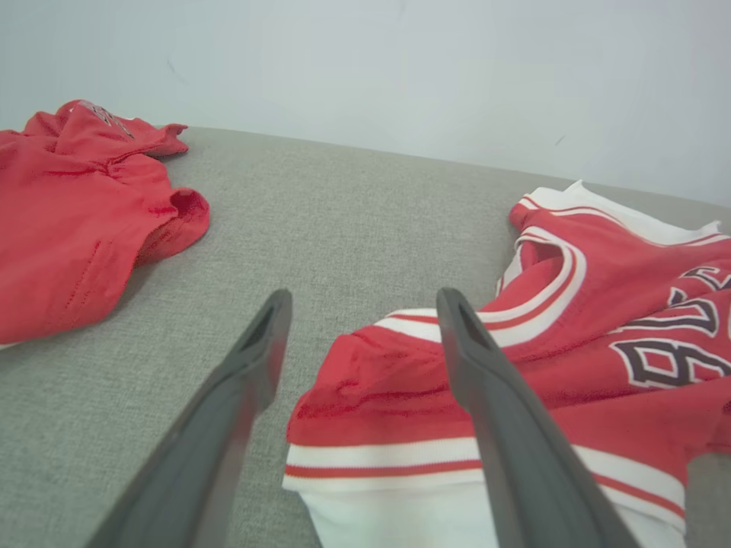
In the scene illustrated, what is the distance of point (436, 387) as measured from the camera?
0.515 feet

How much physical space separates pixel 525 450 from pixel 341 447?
0.327 ft

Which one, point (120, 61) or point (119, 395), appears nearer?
point (119, 395)

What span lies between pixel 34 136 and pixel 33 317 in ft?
0.644

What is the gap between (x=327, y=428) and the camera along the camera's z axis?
0.484 ft

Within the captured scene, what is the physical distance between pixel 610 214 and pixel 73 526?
37.4 centimetres

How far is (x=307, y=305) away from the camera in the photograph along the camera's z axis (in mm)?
207

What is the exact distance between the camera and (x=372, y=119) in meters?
0.567

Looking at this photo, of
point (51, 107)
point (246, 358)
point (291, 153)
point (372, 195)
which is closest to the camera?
point (246, 358)

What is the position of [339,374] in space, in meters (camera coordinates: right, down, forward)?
(-0.011, 0.041, 0.146)

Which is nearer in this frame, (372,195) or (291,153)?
(372,195)

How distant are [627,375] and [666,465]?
3.9 cm

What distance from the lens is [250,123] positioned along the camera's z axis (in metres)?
0.579

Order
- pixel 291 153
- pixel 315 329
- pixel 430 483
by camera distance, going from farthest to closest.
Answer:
pixel 291 153 > pixel 315 329 > pixel 430 483

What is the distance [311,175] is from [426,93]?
11.99 inches

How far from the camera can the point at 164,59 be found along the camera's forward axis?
1.746ft

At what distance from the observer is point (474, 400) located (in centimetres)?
8.3

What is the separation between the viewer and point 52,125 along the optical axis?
0.282m

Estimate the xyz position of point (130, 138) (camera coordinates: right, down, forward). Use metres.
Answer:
(-0.210, -0.121, 0.321)

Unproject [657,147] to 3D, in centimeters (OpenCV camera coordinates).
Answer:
(45.1, -19.7, 56.5)

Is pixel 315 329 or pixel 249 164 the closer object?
pixel 315 329

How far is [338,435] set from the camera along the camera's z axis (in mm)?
148

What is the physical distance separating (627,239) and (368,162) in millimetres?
235
